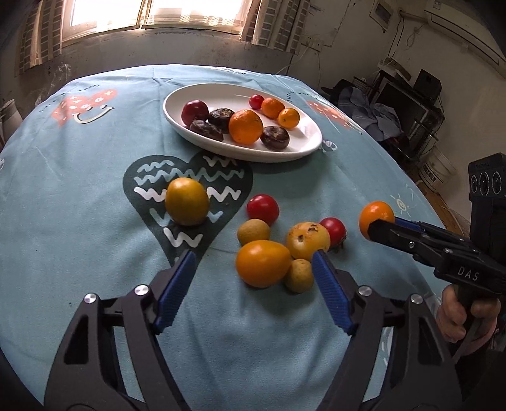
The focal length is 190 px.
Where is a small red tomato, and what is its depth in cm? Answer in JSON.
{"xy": [262, 207], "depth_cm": 17.3}
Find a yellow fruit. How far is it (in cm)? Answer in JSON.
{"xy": [187, 200], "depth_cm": 14.7}
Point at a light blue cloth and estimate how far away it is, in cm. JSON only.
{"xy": [237, 347], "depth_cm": 10.8}
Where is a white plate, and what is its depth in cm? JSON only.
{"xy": [217, 95], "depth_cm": 33.4}
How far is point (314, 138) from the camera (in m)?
0.289
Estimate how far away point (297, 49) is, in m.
0.809
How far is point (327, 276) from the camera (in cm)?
9.0
